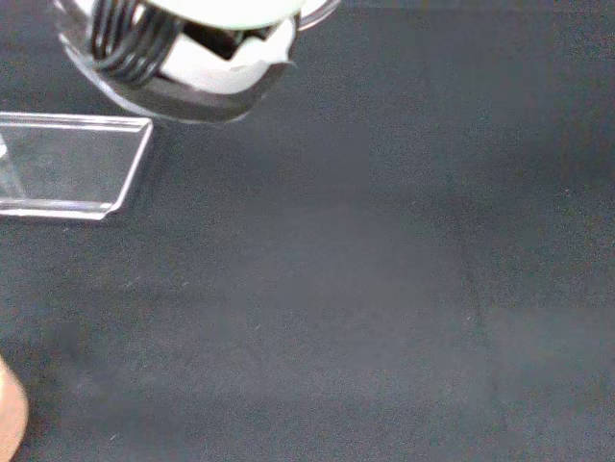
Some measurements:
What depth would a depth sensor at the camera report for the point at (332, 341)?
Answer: around 31.7 centimeters
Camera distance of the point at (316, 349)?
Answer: around 31.3 centimeters
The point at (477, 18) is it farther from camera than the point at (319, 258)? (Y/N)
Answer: Y
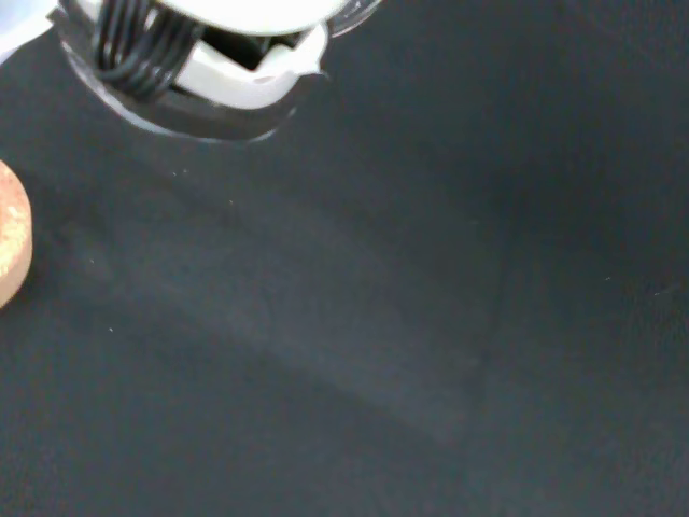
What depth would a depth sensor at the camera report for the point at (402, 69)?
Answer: around 45.3 centimeters
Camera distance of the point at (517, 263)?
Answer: around 41.8 centimeters
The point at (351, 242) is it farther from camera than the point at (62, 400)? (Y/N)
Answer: Y
